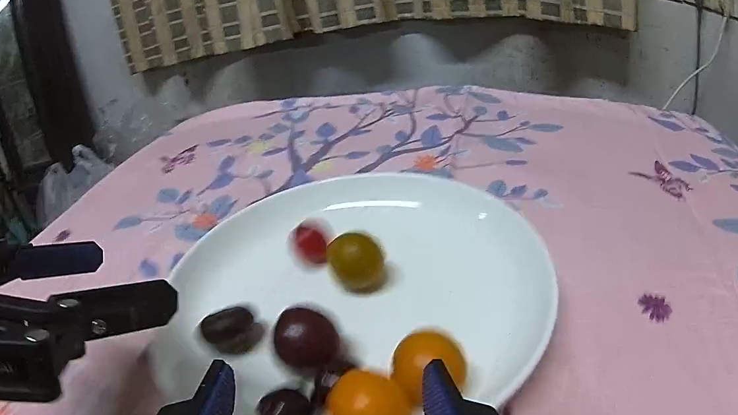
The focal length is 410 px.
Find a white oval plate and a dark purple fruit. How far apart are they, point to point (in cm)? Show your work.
White oval plate: pixel (471, 270), depth ≈ 26.1 cm
Dark purple fruit: pixel (307, 341), depth ≈ 20.5 cm
Gap across the image ≈ 11.2 cm
Depth gap = 26.1 - 20.5 = 5.6 cm
Total distance = √(gap across the image² + depth gap²) = √(11.2² + 5.6²) = 12.5 cm
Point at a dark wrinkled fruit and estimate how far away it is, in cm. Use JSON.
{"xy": [285, 410], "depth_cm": 17.8}
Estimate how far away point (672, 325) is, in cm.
18.6
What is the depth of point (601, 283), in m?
0.232
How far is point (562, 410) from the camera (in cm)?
17.5
